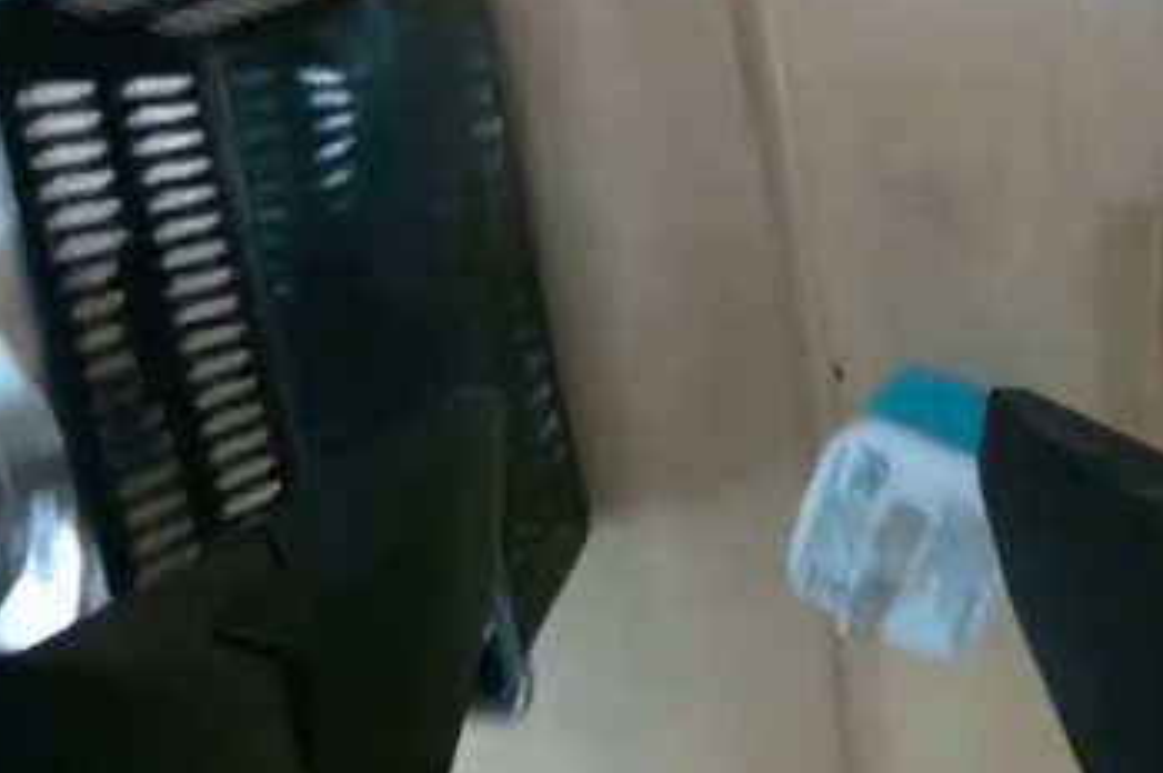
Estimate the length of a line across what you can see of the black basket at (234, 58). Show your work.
Real size ≈ 10.9 cm
Opposite edges: (45, 360), (530, 255)
Size in the image = √((530 - 45)² + (360 - 255)²) = 496 px
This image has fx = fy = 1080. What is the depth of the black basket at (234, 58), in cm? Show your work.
Depth = focal length × real size / size in the image = 1080 × 10.9 / 496 = 23.7 cm
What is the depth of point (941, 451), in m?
0.170
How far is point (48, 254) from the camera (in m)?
0.233
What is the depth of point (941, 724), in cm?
21.4
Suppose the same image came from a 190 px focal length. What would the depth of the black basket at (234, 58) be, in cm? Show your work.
Depth = focal length × real size / size in the image = 190 × 10.9 / 496 = 4.2 cm
